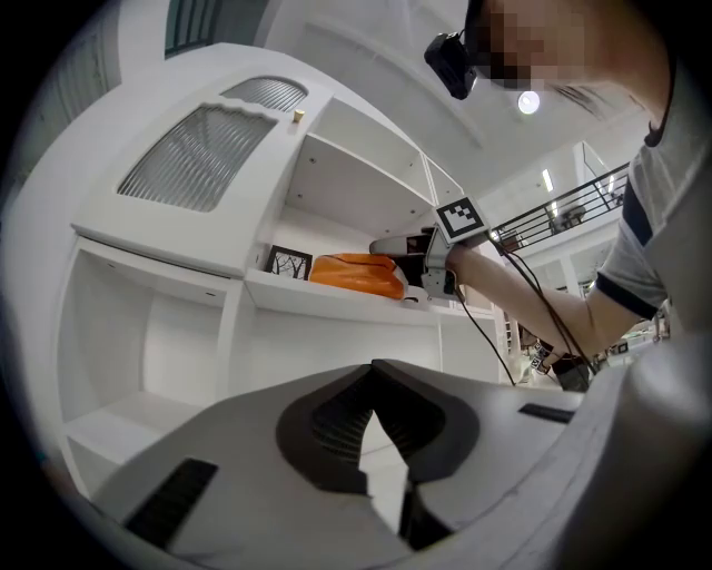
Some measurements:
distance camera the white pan I can't spot any white pan.
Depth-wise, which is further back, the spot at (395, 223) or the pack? Of the spot at (395, 223) and the pack, the one with the larger depth is the spot at (395, 223).
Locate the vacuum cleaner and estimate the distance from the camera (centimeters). I can't see the vacuum cleaner here.
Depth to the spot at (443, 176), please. The estimated depth of the spot at (443, 176) from the camera is 61 centimeters.
